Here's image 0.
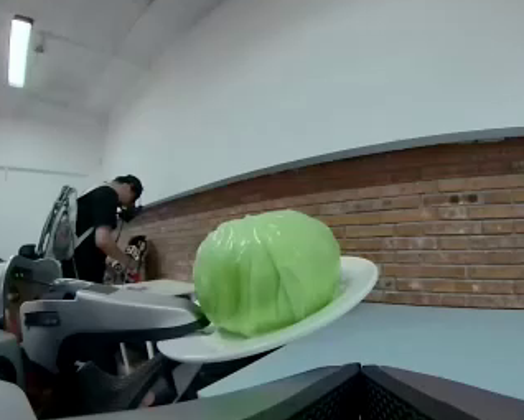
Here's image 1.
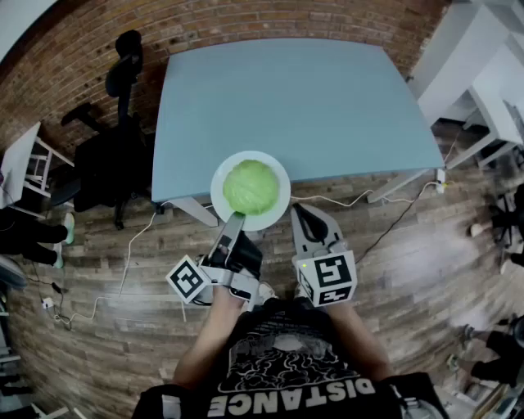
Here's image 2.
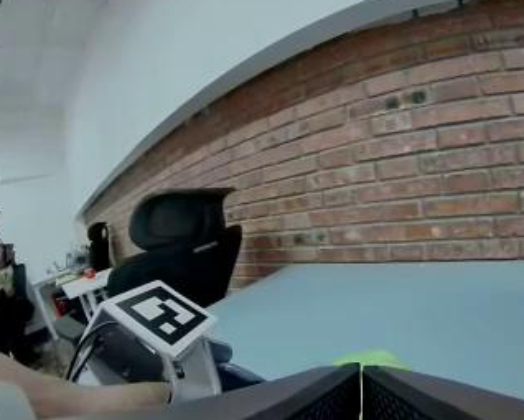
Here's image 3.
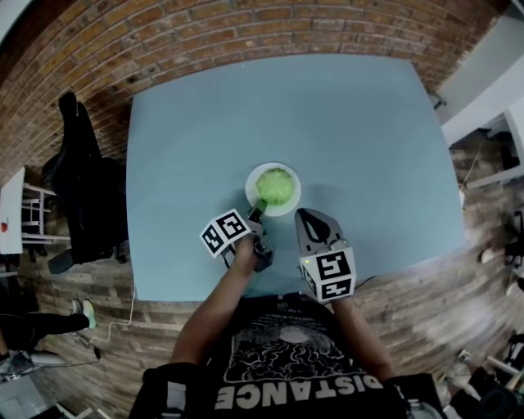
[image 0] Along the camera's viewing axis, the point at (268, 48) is 1.41m out.
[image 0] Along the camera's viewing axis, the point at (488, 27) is 0.57m out.
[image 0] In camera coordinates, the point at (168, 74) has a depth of 2.40m.
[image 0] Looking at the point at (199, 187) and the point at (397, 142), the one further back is the point at (199, 187).
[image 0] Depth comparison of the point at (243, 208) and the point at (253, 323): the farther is the point at (243, 208).
